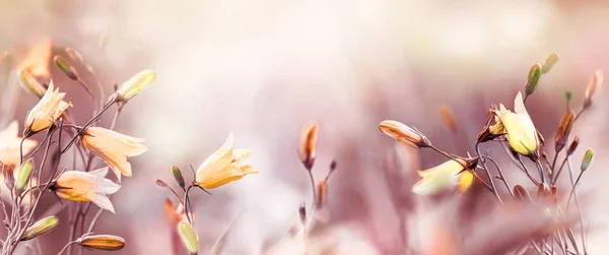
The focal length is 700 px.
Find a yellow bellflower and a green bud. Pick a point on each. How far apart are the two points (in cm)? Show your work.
Yellow bellflower: pixel (86, 187), depth ≈ 26.2 cm
Green bud: pixel (102, 242), depth ≈ 26.2 cm
Gap across the image ≈ 2.1 cm
Depth gap = 26.2 - 26.2 = 0.0 cm
Distance = √(gap across the image² + depth gap²) = √(2.1² + 0.0²) = 2.1 cm
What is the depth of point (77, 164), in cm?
28.0
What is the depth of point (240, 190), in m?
0.288
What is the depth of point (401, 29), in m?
0.297
